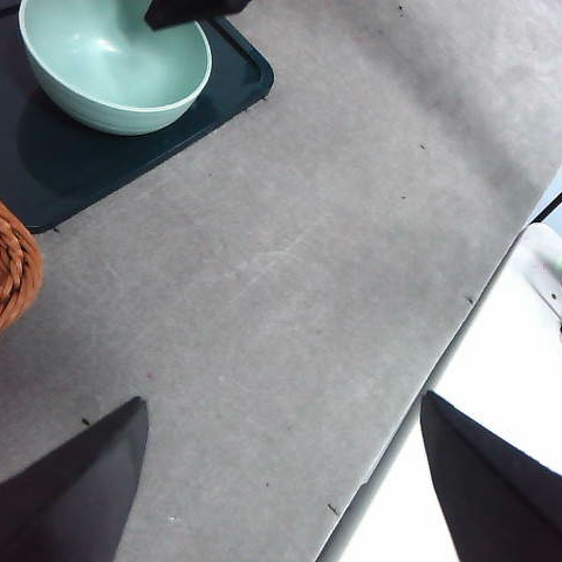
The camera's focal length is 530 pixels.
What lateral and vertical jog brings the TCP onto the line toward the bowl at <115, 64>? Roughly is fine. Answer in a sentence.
Move 130 millimetres to the left and 83 millimetres up.
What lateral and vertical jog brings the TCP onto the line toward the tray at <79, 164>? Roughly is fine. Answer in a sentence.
Move 140 millimetres to the left and 19 millimetres up.
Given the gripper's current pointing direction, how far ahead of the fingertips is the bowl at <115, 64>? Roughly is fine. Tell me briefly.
329 millimetres from the fingertips.
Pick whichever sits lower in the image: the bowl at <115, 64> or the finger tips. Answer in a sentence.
In the image, the finger tips appear lower than the bowl at <115, 64>.
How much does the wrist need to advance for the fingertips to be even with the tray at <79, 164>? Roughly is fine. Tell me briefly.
258 millimetres or so.
